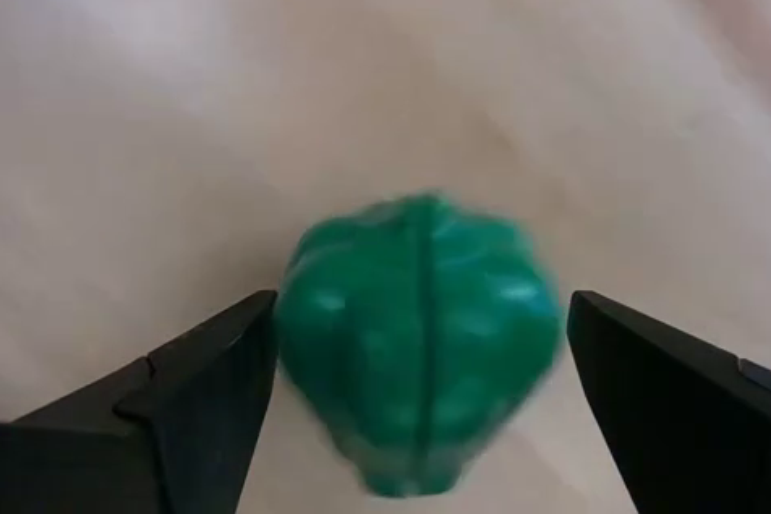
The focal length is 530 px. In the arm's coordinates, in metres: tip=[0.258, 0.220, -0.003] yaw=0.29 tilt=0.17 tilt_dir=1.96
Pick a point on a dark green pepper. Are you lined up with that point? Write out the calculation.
Dark green pepper: pixel (417, 334)
Going straight down, the gripper lands at: (435, 318)
Error right in the image ~ -0.005 m
Error up in the image ~ 0.007 m, after correcting for the viewing angle (in raw pixels, the point is below the landing spot)
Image right, in the arm's axes = (cos(yaw), sin(yaw)) = (cos(0.29), sin(0.29)) = (0.958, 0.286)
Image up, in the arm's axes = (-sin(yaw), cos(yaw)) = (-0.286, 0.958)
Move = error right * image right + error up * image up = -0.005 * (0.958, 0.286) + 0.007 * (-0.286, 0.958) = (-0.007, 0.005) m
New position = tip + move = (0.258, 0.220) + (-0.007, 0.005) = (0.251, 0.225) m
Distance to move = sqrt((-0.007)**2 + 0.005**2) = 0.009 m
Lined up (within 0.02 m)? 0.009 < 0.02, so yes
